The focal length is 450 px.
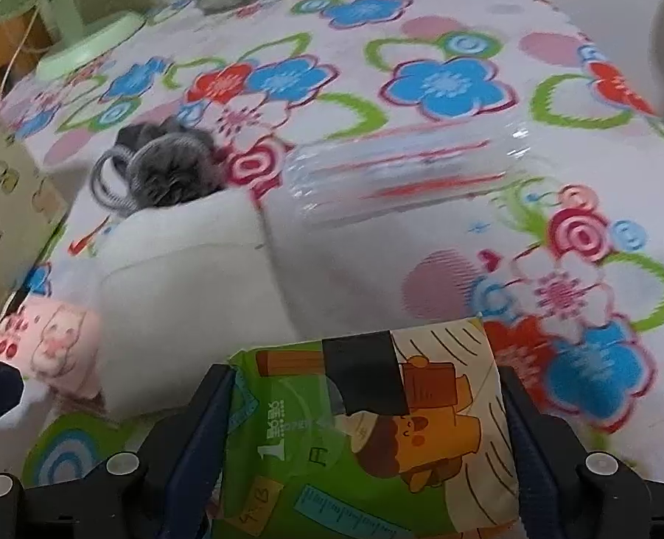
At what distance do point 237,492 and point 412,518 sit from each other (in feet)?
0.13

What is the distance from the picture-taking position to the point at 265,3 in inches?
17.52

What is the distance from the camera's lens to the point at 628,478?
0.209 ft

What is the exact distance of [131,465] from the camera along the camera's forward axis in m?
0.08

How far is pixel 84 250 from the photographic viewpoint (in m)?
0.22

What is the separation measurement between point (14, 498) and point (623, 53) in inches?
32.77

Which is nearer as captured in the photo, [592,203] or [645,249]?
[645,249]

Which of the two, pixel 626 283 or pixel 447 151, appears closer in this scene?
pixel 626 283

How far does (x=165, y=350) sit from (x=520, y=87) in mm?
237

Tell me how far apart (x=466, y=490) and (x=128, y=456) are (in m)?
0.07

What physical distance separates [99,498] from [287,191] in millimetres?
170

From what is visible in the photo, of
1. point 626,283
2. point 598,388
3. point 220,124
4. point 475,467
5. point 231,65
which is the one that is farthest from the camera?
point 231,65

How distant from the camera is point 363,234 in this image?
0.19 meters

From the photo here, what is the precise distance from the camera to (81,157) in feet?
0.96

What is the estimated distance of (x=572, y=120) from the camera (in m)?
0.21

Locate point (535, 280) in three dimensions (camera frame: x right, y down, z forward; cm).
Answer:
(7.5, 0.5, 15.5)

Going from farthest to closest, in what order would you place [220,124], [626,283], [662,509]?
[220,124]
[626,283]
[662,509]

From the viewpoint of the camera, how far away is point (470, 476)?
0.09 meters

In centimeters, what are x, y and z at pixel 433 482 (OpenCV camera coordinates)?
(2.1, 4.6, 8.8)

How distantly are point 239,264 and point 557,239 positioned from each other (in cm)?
12.3

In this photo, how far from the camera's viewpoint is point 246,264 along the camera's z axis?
163 mm

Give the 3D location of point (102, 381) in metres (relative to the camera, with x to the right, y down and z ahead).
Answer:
(-0.081, 0.040, 0.142)

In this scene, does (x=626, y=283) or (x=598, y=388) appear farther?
(x=626, y=283)
